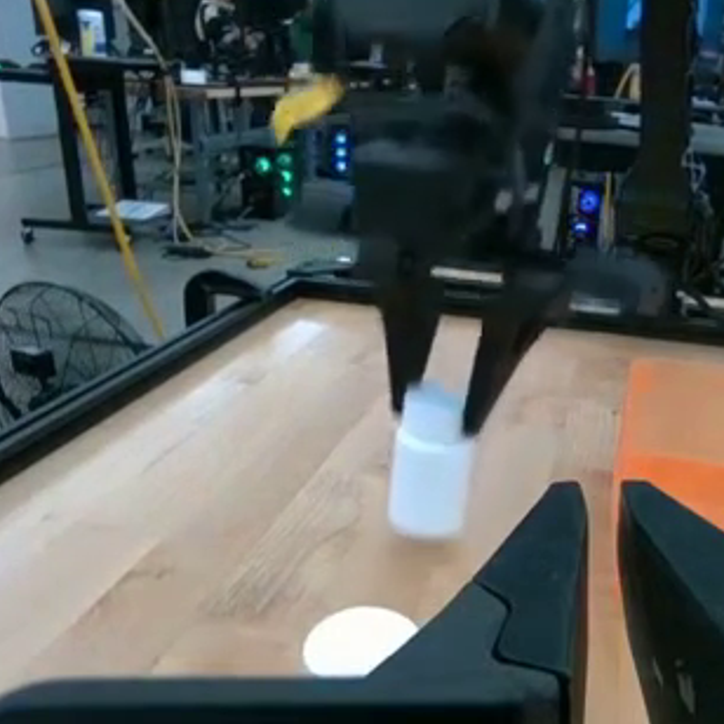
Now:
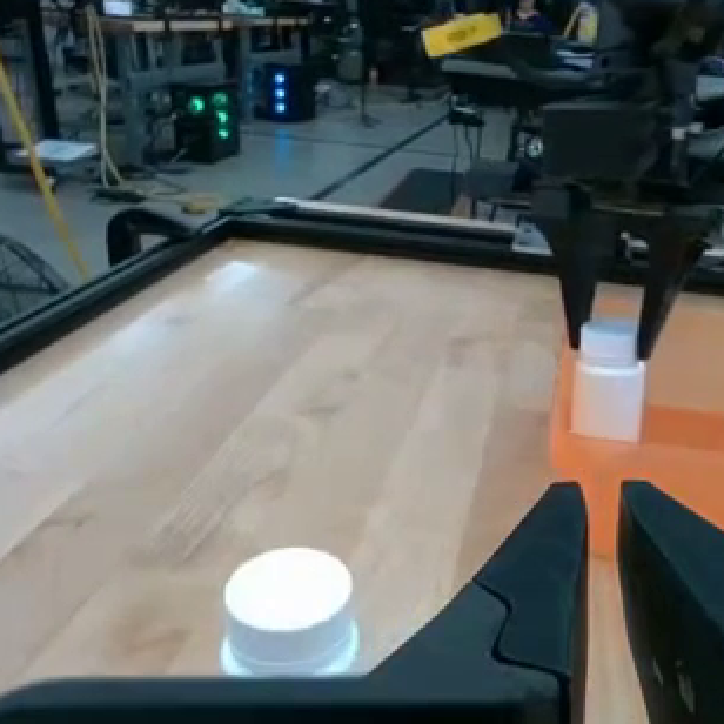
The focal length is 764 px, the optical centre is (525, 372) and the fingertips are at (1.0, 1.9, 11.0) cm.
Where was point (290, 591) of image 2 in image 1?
[359, 645]
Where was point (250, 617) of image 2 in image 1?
[321, 669]
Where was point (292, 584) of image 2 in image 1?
[365, 641]
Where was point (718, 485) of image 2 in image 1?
out of view
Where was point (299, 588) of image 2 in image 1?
[367, 643]
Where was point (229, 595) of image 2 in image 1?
[306, 652]
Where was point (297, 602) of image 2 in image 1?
[362, 654]
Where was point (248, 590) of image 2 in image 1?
[321, 646]
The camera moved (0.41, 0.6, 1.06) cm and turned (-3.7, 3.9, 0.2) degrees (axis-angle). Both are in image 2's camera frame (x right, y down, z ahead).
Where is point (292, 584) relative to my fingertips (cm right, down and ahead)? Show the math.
Match in image 1: (365, 641)
Lens distortion: small
Corrected for the turn = (365, 641) rotated by (3.7, -3.9, -0.2) degrees = (315, 591)
Parallax in x = 315 - 292 = 23 px
Pixels from centre = 315 - 525 = -210 px
Depth = (focal length · move right - pixels from centre · move ahead) / parallax = (764 · 0.41 - (-210) · 1.06) / 23 = (313.24 - (-222.6)) / 23 = 535.84 / 23 = 23.3 cm
Right of the camera = (x - centre x) · depth / focal length = (292 - 525) · 23.3 / 764 = -7.1 cm
Down from the camera = (y - centre y) · depth / focal length = (584 - 372) · 23.3 / 764 = 6.5 cm
From the fingertips = (right, down, depth) - fingertips = (-7.1, 6.5, 23.3) - (1.0, 1.9, 11.0) = (-8.1, 4.6, 12.3) cm
Would closing now pinch that exact spot? no
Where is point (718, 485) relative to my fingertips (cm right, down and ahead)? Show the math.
Match in image 1: out of view, so can't triangulate
Estimated depth ≈ 32.8 cm
Right of the camera = (x - centre x) · depth / focal length = (718 - 525) · 32.8 / 764 = 8.3 cm
Down from the camera = (y - centre y) · depth / focal length = (485 - 372) · 32.8 / 764 = 4.9 cm
From the fingertips = (right, down, depth) - fingertips = (8.3, 4.9, 32.8) - (1.0, 1.9, 11.0) = (7.3, 3.0, 21.8) cm
Would closing now pinch that exact spot? no
